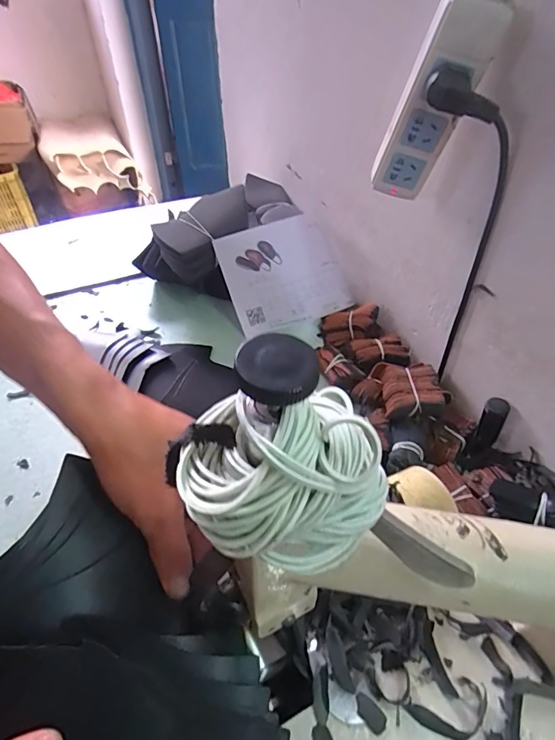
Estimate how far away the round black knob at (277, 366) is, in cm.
12.2
